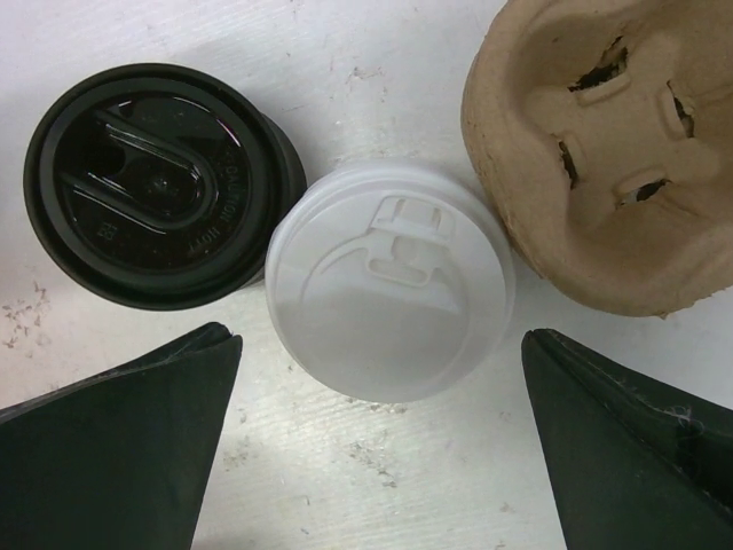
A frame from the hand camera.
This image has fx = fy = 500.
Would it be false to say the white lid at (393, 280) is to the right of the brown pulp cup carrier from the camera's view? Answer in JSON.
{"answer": "yes"}
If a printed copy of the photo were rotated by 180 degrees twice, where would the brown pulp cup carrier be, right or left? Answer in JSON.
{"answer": "right"}
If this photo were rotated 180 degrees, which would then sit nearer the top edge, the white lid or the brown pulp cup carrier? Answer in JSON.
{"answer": "the white lid"}
